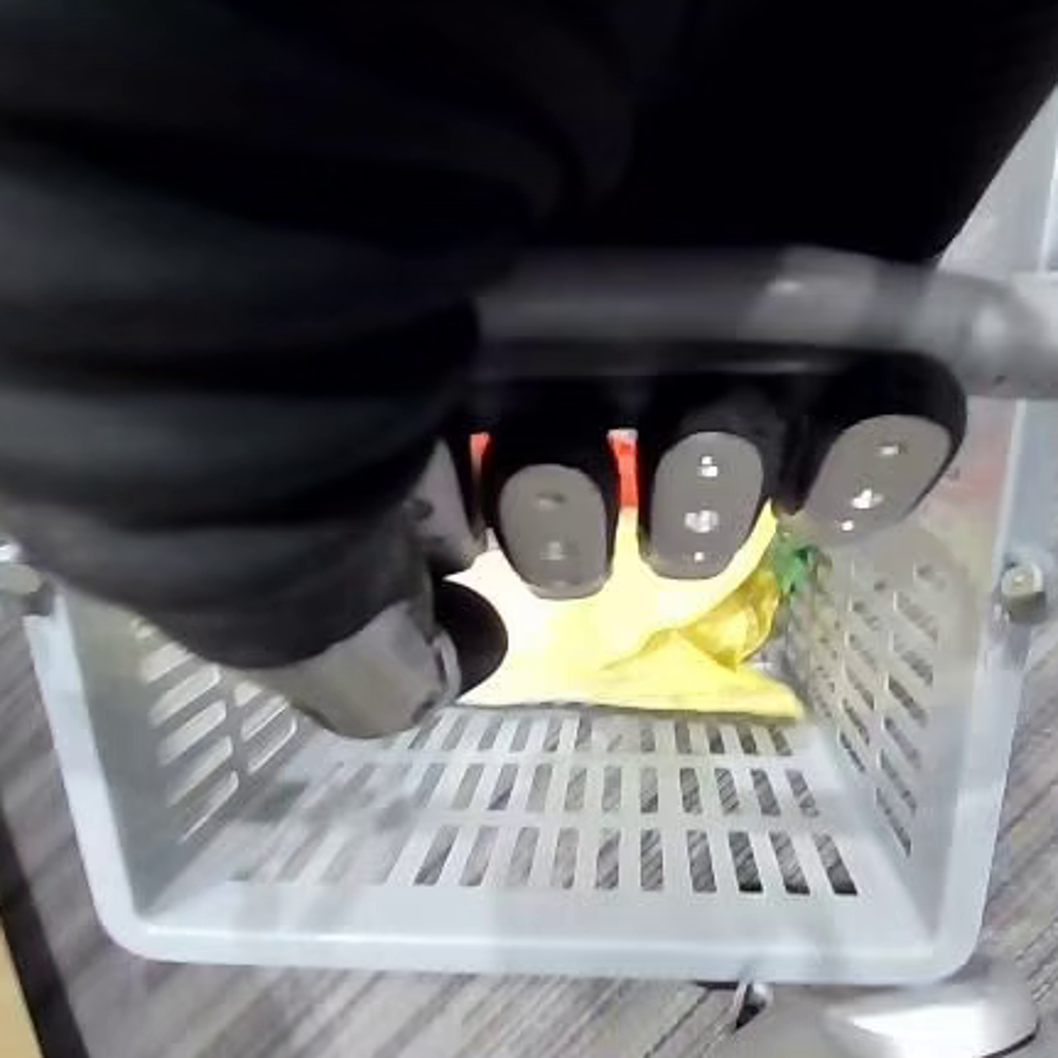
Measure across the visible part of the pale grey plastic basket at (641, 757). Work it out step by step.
Real size ~ 30.0 cm
Opposite edges: (90, 876), (1019, 677)
Size in the image = sqrt((1019 - 90)**2 + (876 - 677)**2) = 950 px
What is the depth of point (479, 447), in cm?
9.6
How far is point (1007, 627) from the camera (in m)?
0.190
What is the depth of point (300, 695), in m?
0.089
